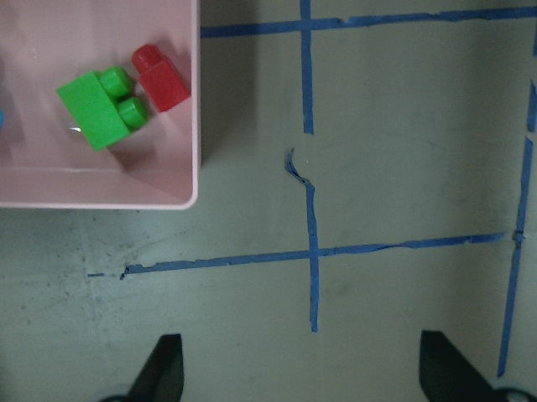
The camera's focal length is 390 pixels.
**What is the distance that the fingertips are from the green block located at (105, 119), in cm? Roughly is fine. Number only.**
28

